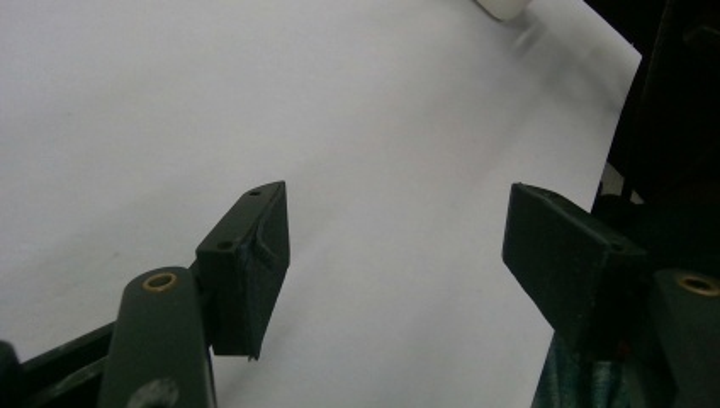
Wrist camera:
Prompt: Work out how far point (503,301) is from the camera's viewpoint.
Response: 210 mm

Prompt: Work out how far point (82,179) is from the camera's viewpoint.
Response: 147 mm

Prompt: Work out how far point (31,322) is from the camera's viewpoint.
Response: 122 mm

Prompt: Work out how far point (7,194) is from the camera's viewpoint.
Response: 135 mm

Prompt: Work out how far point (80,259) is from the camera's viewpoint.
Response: 135 mm

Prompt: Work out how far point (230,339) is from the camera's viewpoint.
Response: 75 mm

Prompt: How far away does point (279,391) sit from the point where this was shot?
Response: 144 mm

